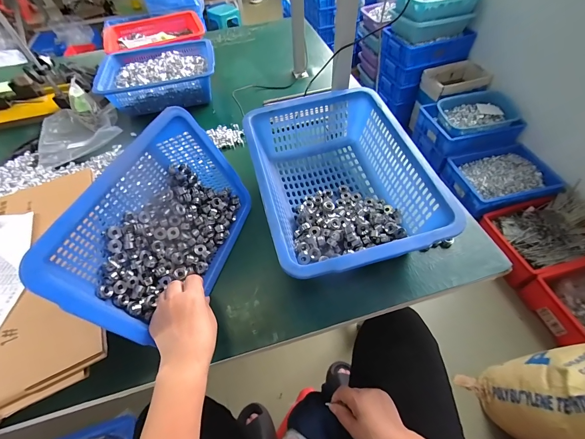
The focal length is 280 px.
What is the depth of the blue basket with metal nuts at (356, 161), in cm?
50.2
